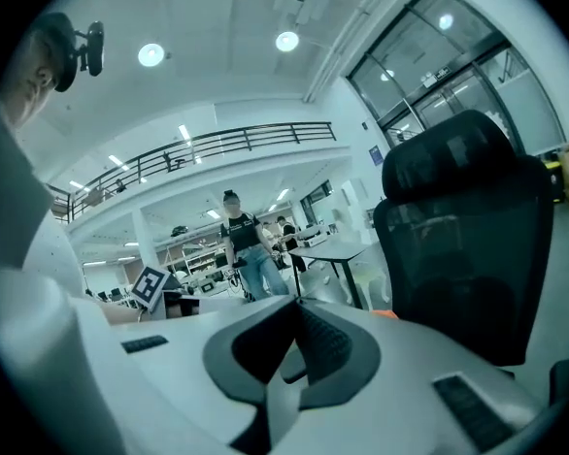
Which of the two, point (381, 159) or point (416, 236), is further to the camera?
point (381, 159)

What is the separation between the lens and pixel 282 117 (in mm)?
3604

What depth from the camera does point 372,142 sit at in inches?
115.89

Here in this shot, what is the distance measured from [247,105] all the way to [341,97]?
2.705 metres

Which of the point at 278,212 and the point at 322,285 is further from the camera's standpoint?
the point at 278,212

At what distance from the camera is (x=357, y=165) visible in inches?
143.41

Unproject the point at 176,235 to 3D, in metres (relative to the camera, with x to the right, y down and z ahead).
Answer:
(-2.254, 0.173, 2.706)

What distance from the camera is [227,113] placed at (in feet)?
10.763

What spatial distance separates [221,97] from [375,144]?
4.284 meters

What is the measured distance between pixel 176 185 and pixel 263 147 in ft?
6.859

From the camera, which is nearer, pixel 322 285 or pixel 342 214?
pixel 322 285

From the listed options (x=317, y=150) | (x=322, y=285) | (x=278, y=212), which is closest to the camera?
(x=322, y=285)

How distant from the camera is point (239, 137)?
324.1 centimetres

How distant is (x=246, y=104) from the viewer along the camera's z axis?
3427 millimetres

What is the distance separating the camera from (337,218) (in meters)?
4.728

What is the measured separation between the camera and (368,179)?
138.08 inches

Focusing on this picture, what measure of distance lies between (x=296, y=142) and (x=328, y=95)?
203.5 centimetres

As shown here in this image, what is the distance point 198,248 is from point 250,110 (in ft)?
12.751

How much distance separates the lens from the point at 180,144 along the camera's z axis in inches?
116.05

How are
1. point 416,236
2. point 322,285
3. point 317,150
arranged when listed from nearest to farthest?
1. point 416,236
2. point 322,285
3. point 317,150

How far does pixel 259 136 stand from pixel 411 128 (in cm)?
361.5

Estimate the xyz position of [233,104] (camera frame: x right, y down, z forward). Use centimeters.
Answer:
(-151.9, -350.2, 334.3)

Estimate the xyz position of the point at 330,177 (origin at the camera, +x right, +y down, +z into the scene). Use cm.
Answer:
(163.1, -180.3, 488.8)
